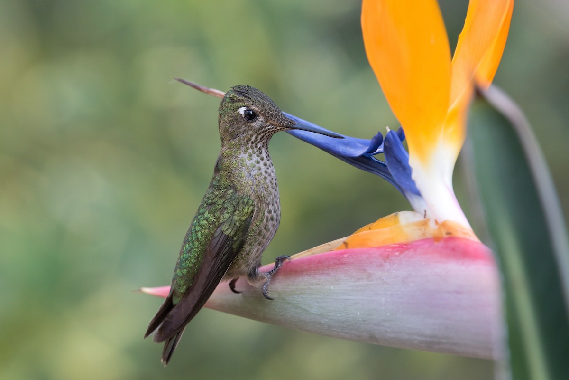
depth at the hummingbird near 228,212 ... 10.5 in
